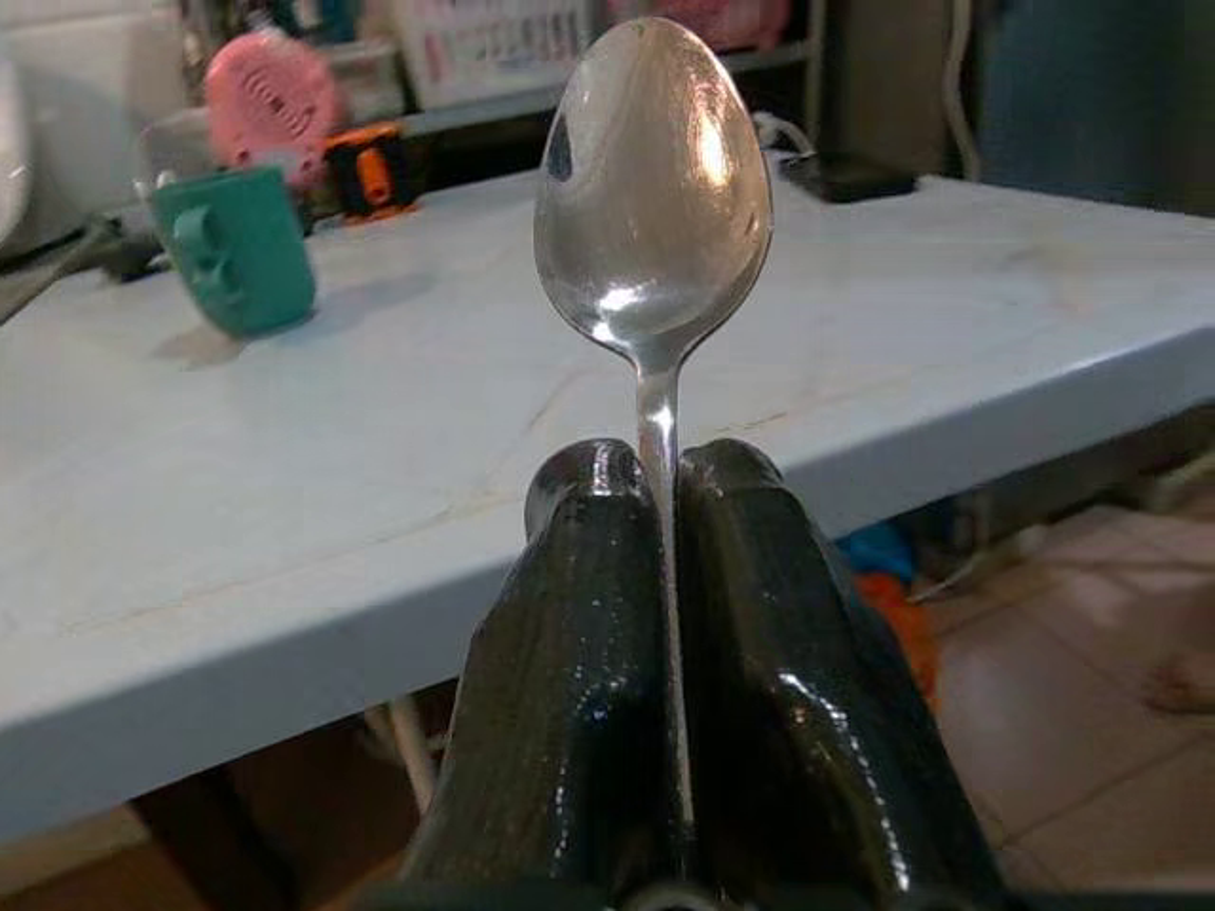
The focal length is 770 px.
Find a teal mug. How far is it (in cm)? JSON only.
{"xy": [230, 232], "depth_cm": 43.9}
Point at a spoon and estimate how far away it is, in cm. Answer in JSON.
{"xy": [655, 194], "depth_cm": 12.0}
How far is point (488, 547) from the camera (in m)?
0.24
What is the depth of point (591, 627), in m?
0.06
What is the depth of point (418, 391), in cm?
36.0
